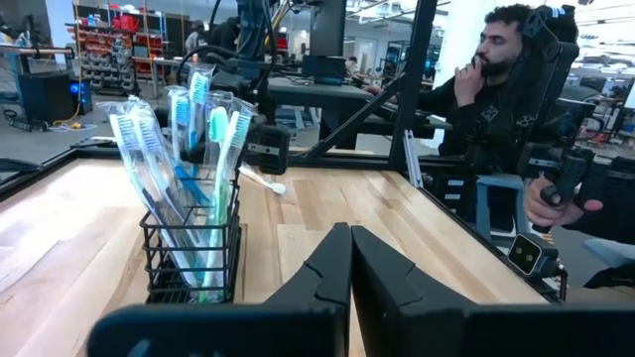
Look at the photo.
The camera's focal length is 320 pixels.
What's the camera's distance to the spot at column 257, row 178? about 0.663m
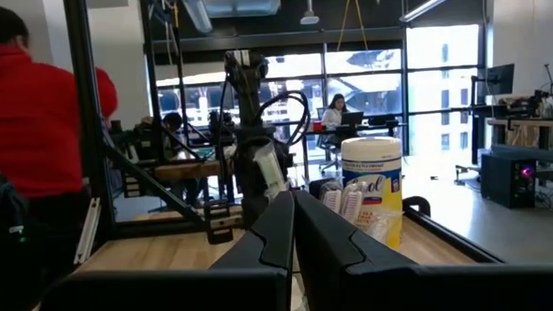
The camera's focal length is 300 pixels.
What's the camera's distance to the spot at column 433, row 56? about 4.434m
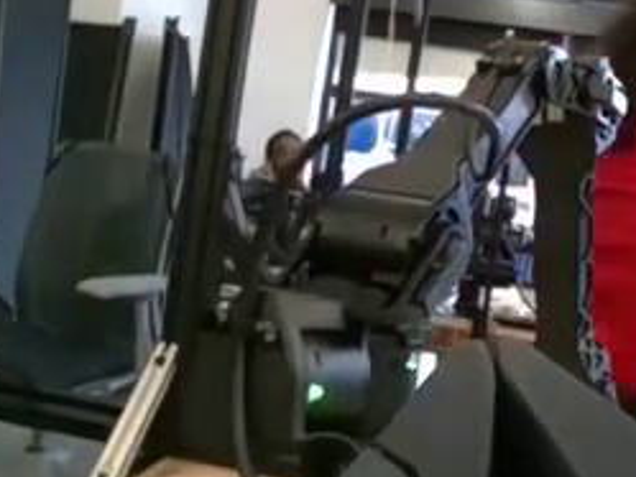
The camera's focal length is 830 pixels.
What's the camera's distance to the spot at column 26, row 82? about 3.593m
